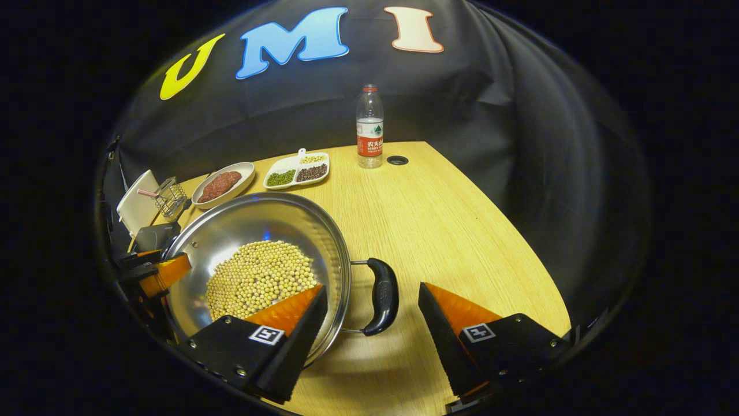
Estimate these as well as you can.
### What's the depth of point (x=512, y=275) in this frame (millimetres)? Tell me briefly.
Depth: 190 millimetres.

### What is the distance between the camera and point (x=250, y=92) (millimetres)? Tell me briefly.
Roughly 349 millimetres from the viewpoint.

### Give me the direct distance from point (x=245, y=286) to point (x=283, y=107). I need it in millimetres. Tell me briefly.
roughly 527 millimetres

### What's the depth to point (x=504, y=136) (millimetres)? Tell me briefly.
459 millimetres.

